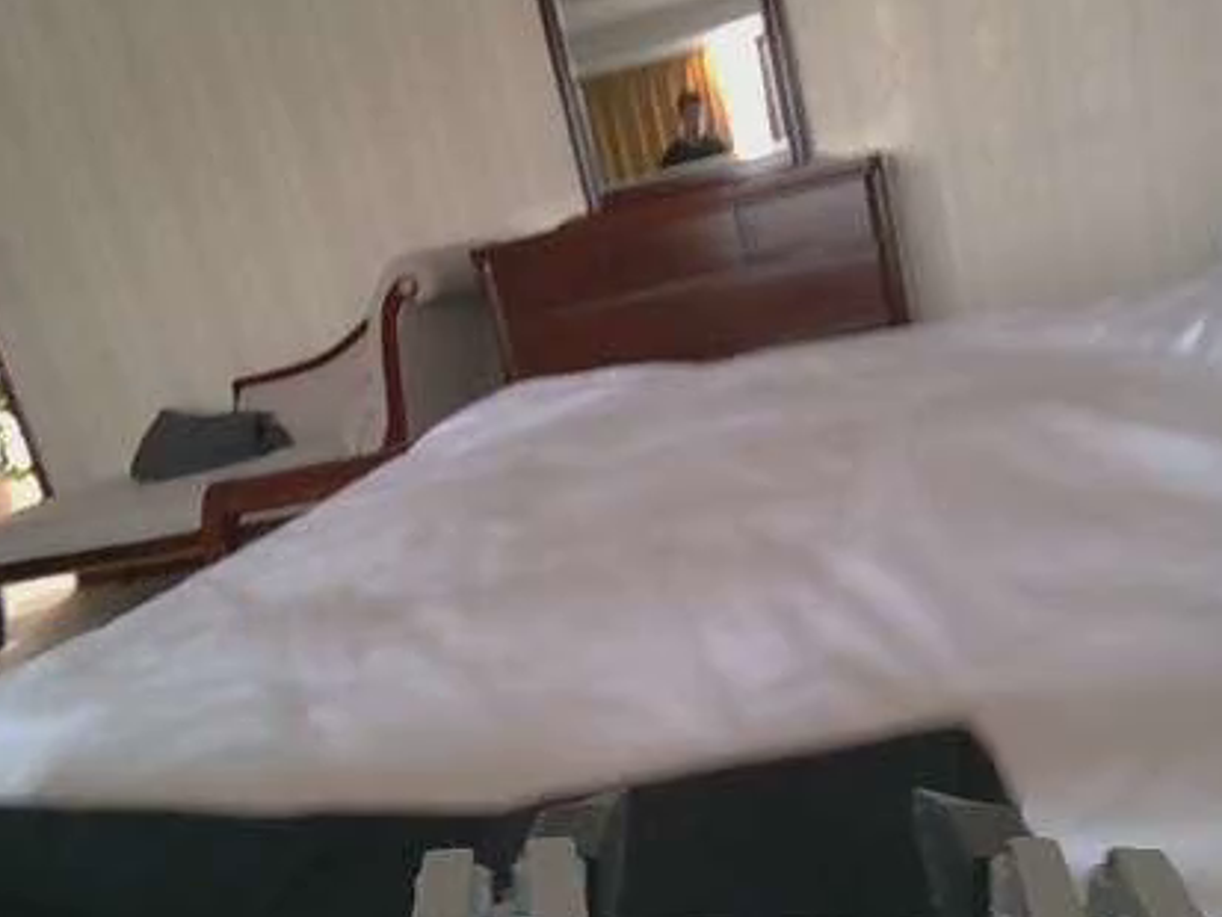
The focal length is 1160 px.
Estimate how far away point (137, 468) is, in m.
3.800
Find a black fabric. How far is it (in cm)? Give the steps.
Location: (184, 445)
Endpoints: (138, 451), (276, 418)
Span in pixels = sqrt((276 - 138)^2 + (451 - 418)^2) = 142 px
Real span ≈ 44.6 cm
Depth = focal length * real span / span in pixels = 1160 * 44.6 / 142 = 364.3 cm
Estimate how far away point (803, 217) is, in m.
3.032
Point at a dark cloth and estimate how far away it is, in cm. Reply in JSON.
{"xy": [711, 143], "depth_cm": 342.7}
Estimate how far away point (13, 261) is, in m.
4.049
